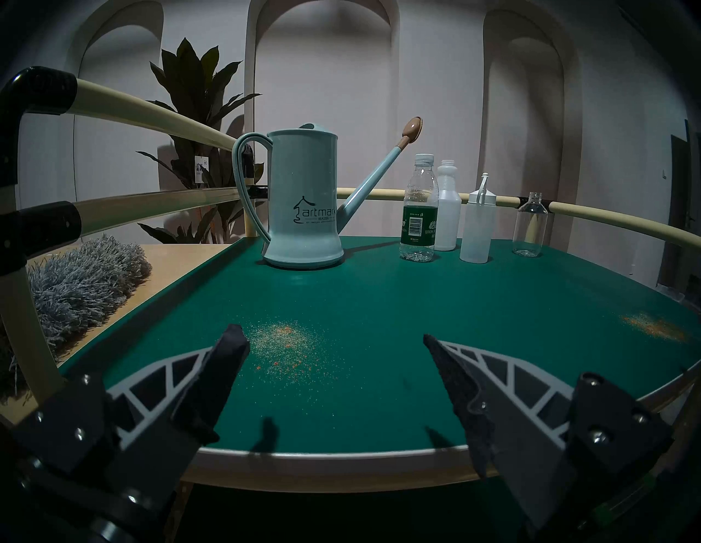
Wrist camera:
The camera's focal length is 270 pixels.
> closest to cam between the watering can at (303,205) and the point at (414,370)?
the point at (414,370)
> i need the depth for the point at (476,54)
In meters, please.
1.268 meters
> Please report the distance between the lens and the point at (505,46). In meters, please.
1.420 meters
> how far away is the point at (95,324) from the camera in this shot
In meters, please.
0.265 meters
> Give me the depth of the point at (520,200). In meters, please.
0.662 meters
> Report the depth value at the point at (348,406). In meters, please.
0.161 meters
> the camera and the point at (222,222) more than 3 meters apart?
nope
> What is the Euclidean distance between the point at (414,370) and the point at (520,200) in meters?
0.677 meters
